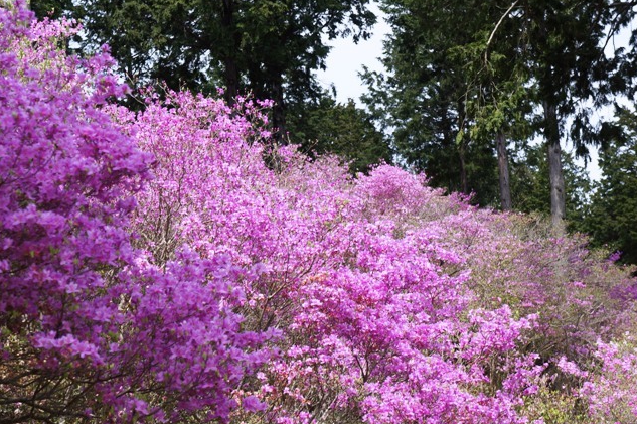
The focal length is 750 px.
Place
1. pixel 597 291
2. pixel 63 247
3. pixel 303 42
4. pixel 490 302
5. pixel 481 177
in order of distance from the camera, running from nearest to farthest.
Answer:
pixel 63 247, pixel 490 302, pixel 597 291, pixel 303 42, pixel 481 177

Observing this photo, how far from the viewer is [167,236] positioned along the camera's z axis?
6.20 m

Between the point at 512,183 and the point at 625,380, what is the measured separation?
28261mm

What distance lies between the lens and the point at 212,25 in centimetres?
2179

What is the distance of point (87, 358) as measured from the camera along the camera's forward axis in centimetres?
284

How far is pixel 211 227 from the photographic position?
5676 millimetres

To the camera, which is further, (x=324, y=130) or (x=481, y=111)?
(x=324, y=130)

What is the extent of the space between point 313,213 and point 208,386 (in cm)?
271

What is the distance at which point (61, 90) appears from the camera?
11.8 feet

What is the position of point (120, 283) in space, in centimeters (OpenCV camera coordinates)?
(-87, 31, 325)

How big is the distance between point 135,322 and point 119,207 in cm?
50

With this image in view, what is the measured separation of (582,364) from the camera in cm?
1084

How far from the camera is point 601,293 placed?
12912 mm

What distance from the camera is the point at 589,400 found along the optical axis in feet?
27.4

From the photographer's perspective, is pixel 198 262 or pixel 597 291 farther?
pixel 597 291

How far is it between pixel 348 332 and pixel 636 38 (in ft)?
21.0

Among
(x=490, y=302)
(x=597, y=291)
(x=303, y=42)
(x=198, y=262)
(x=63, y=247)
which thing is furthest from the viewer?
(x=303, y=42)

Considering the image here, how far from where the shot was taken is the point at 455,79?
91.7 feet

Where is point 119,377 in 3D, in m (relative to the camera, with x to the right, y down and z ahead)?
(-0.82, 0.68, 3.03)

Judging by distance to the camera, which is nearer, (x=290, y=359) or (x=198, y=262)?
(x=198, y=262)

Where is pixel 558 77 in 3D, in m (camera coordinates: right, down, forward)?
(3.16, -1.78, 10.09)

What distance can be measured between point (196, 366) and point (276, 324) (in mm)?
2711

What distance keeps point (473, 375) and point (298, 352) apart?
1571 mm
